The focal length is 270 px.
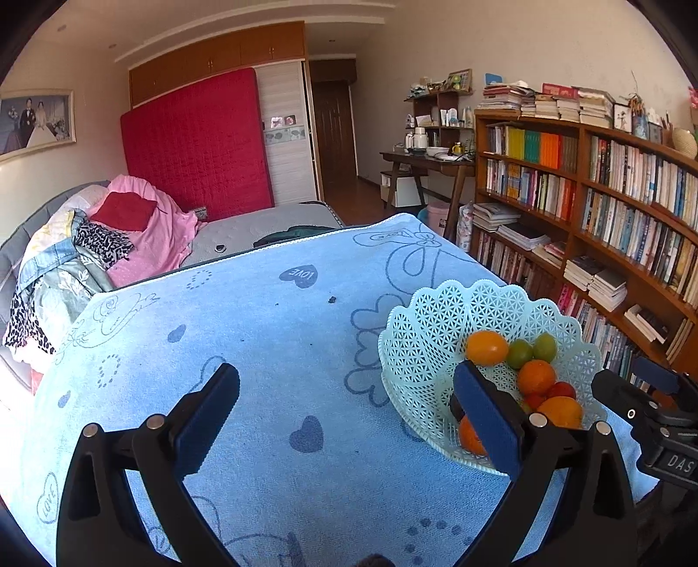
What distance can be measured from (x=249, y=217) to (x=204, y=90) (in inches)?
72.31

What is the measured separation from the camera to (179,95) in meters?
2.04

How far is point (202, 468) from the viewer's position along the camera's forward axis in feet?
0.56

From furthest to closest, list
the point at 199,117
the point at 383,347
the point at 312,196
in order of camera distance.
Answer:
the point at 312,196
the point at 199,117
the point at 383,347

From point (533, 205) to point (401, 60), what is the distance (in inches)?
100.97

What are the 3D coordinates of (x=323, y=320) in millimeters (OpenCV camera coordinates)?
(-29, 40, 335)

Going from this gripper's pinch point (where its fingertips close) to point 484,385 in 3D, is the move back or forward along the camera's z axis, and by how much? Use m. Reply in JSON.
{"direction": "back", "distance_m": 0.045}

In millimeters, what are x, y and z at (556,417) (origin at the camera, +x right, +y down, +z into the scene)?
(149, 92, 131)

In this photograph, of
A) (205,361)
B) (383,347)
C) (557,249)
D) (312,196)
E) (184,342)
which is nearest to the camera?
(383,347)

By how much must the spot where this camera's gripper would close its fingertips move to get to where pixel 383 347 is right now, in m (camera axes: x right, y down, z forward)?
(0.029, 0.012, 0.074)

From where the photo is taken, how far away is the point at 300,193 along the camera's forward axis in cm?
325.1

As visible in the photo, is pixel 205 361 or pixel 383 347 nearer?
pixel 383 347

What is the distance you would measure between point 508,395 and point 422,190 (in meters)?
2.99

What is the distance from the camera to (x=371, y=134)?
13.096 ft

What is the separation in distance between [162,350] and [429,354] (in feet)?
1.11

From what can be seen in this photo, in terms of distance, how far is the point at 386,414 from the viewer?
0.22m

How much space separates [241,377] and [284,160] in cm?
326.3

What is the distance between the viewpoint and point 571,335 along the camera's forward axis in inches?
7.88

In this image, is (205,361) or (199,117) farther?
(199,117)

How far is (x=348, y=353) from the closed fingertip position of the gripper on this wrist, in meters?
0.16

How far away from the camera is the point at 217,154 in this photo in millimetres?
2465

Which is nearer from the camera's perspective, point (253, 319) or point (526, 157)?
point (253, 319)

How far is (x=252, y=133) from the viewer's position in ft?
8.14

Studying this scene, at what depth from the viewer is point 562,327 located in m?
0.21

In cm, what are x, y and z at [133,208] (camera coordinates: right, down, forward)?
(-143.7, -53.5, 133.2)

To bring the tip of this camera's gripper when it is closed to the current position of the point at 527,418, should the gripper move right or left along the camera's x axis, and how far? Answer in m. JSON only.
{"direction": "right", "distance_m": 0.057}

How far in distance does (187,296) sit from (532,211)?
1.57 meters
